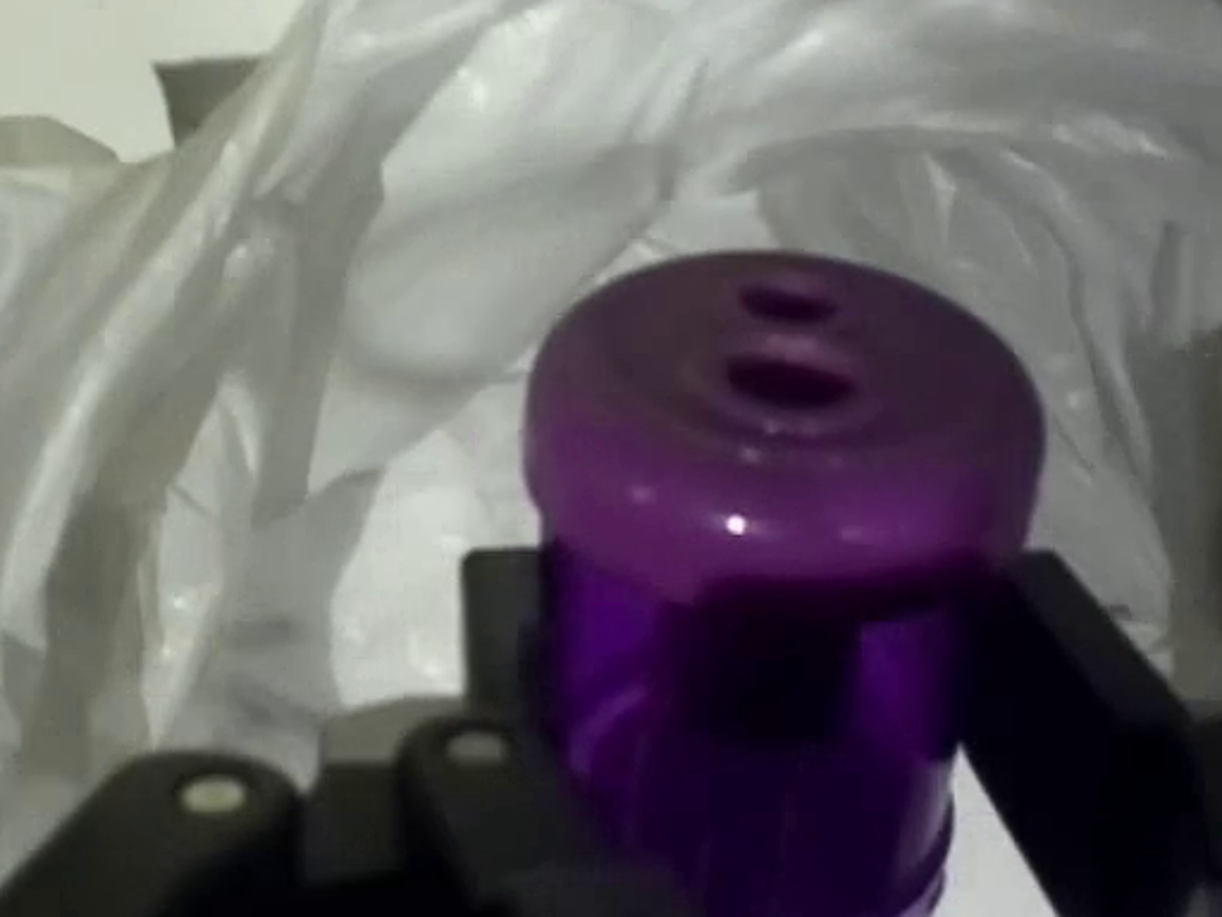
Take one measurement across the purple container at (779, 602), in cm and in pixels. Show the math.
Physical span ≈ 3.6 cm
Edge pixels: (547, 558), (957, 662)
Span in pixels = √((957 − 547)² + (662 − 558)²) = 423 px
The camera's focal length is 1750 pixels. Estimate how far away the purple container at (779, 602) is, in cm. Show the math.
Depth = focal length × physical span / span in pixels = 1750 × 3.6 / 423 = 14.9 cm
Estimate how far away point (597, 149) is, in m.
0.23
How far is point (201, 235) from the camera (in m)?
0.20
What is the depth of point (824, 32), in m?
0.22
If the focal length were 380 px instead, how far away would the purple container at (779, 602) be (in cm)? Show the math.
Depth = focal length × physical span / span in pixels = 380 × 3.6 / 423 = 3.2 cm
